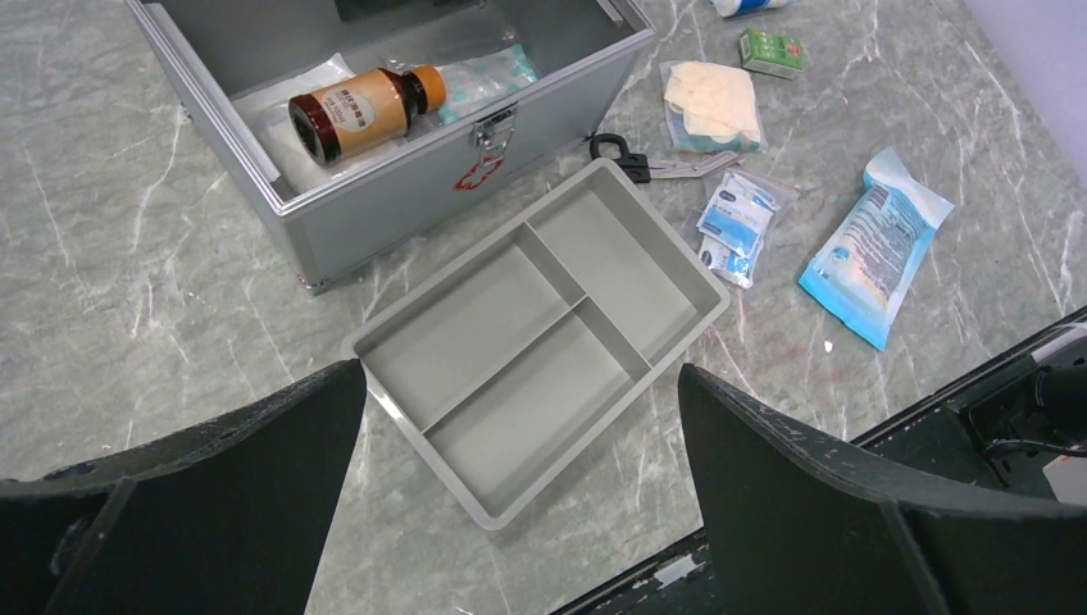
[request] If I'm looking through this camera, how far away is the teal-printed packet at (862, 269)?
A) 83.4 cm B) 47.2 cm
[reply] B)
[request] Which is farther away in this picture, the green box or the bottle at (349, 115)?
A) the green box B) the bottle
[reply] A)
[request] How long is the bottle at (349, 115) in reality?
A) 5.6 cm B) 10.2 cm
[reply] B)
